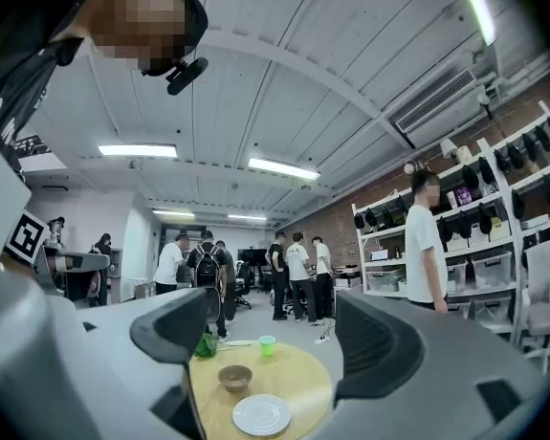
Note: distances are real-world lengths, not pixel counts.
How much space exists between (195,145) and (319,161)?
221.3cm

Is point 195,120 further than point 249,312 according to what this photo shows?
No

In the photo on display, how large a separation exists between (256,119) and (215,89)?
64.4 cm

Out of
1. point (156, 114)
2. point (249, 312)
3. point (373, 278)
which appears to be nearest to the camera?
point (156, 114)

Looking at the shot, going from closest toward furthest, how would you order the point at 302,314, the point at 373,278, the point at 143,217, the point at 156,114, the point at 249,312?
1. the point at 156,114
2. the point at 373,278
3. the point at 302,314
4. the point at 249,312
5. the point at 143,217

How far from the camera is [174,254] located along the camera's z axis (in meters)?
2.002

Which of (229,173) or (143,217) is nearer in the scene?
(229,173)

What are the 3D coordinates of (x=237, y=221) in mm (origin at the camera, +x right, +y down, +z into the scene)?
(-1462, 57, 5533)

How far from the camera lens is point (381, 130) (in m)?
1.769

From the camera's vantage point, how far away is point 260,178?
290.4cm

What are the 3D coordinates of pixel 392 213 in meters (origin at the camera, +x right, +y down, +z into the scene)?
(1.788, -0.093, 1.864)

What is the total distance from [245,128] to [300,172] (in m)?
1.086

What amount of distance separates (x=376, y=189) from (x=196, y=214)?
5.338m

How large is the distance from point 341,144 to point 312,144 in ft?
1.648

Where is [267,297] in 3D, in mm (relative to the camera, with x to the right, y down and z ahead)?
(-241, 2588, 4501)

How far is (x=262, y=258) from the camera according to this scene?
19.390 ft

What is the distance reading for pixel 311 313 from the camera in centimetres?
234.0

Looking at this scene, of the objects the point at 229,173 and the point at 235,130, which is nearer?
the point at 235,130

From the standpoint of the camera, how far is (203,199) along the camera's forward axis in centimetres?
396.4

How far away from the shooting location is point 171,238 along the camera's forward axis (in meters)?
4.854

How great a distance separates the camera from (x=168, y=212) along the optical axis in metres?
3.570

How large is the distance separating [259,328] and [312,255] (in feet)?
8.525

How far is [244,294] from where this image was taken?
3.414 meters
